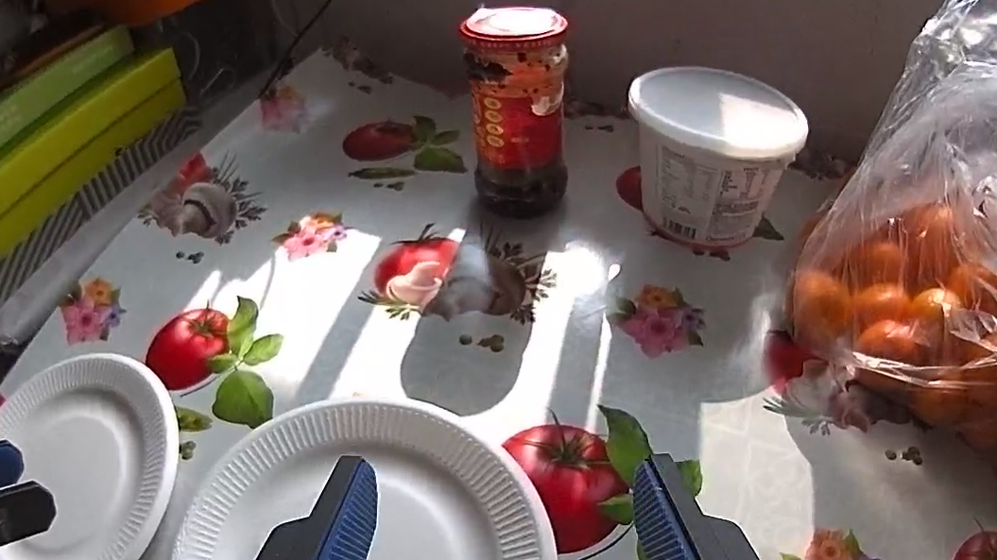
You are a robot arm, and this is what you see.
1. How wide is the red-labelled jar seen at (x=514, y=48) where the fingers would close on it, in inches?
2.2 inches.
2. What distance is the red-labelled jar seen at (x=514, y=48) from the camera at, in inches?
12.2 inches.
